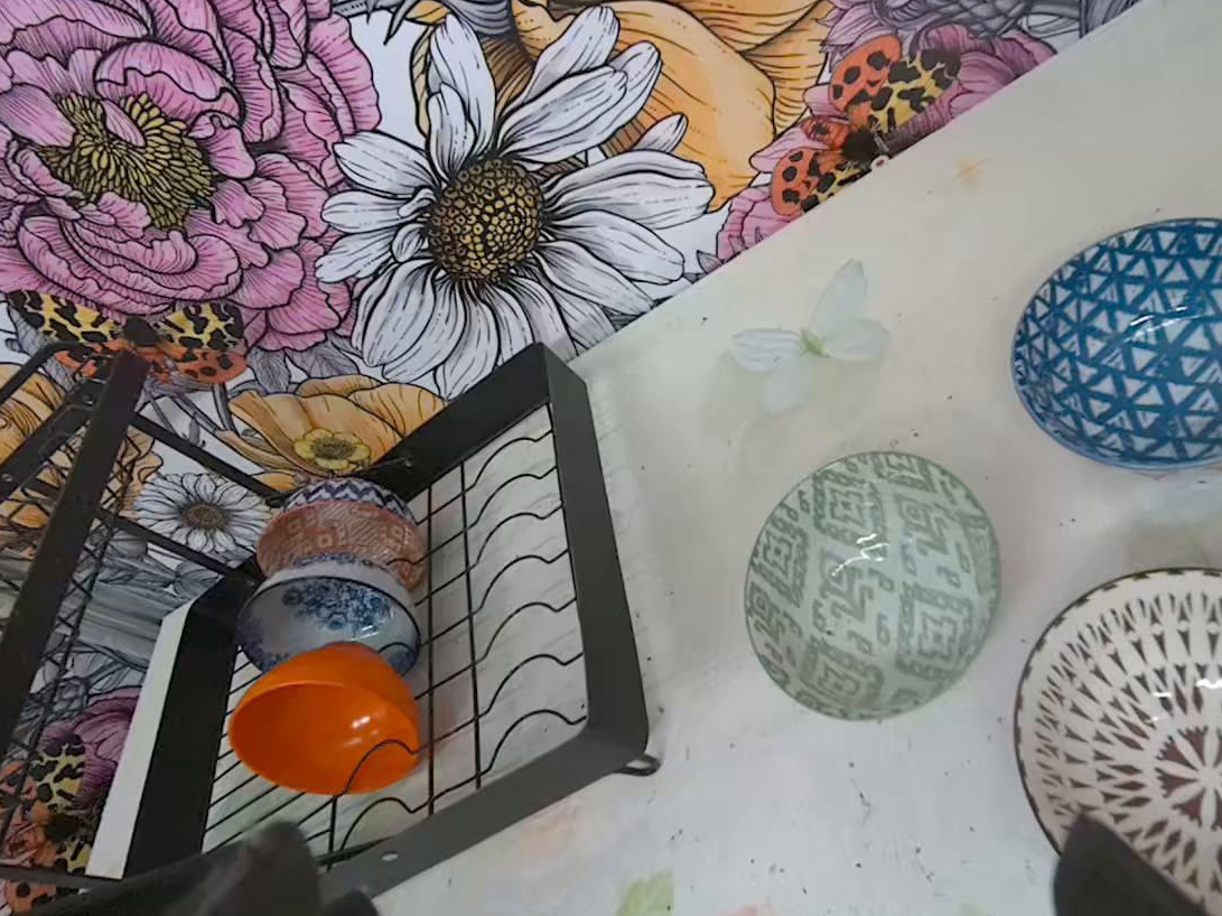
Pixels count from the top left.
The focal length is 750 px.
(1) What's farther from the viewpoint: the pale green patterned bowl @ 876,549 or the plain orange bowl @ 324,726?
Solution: plain orange bowl
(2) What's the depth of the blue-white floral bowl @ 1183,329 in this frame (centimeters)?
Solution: 35.5
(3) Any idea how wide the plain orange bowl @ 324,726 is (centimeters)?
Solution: 11.8
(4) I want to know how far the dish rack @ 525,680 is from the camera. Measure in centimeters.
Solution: 47.3
